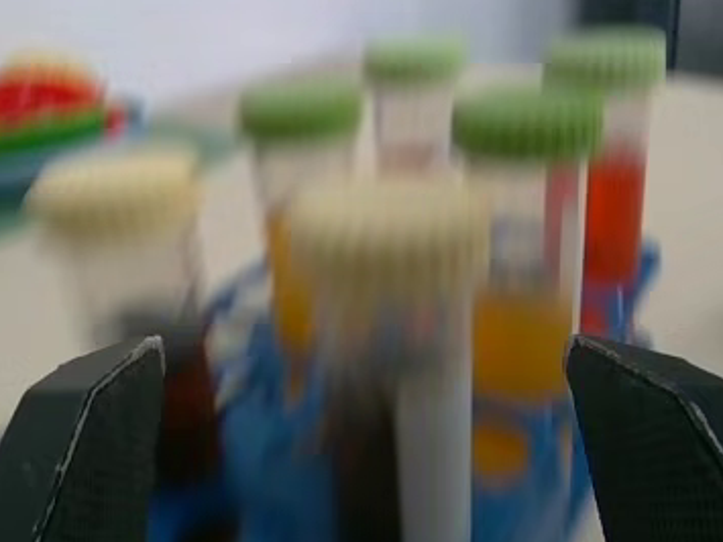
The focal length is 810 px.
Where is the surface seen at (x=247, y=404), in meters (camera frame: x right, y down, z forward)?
(-0.031, 0.036, 0.215)

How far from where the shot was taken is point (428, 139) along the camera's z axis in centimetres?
27.3

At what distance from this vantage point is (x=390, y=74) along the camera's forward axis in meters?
0.265

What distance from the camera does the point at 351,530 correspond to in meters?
0.148

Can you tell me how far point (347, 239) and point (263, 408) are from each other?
9.8 centimetres

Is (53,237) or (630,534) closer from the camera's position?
(630,534)

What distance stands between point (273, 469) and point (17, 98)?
1.549 ft

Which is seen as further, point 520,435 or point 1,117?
point 1,117

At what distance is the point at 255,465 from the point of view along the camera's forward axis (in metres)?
0.188

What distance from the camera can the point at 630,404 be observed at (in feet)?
0.286

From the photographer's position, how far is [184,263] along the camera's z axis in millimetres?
170

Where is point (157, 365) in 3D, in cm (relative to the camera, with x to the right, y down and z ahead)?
(-2.7, 1.3, 10.5)

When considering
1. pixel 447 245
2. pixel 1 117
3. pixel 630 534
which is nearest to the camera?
pixel 630 534

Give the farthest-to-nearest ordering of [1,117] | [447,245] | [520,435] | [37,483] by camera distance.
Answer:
1. [1,117]
2. [520,435]
3. [447,245]
4. [37,483]

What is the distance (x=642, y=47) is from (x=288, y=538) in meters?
0.168

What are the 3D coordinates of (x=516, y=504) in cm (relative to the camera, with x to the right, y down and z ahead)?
(3.2, 4.9, 17.0)

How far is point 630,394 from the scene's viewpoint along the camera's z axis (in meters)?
0.087

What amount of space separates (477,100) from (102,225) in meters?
0.086

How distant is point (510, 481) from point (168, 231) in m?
0.091

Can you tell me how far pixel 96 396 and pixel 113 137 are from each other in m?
0.520

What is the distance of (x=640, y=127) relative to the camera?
0.241m

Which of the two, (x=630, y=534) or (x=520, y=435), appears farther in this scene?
(x=520, y=435)

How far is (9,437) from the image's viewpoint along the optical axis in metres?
0.069
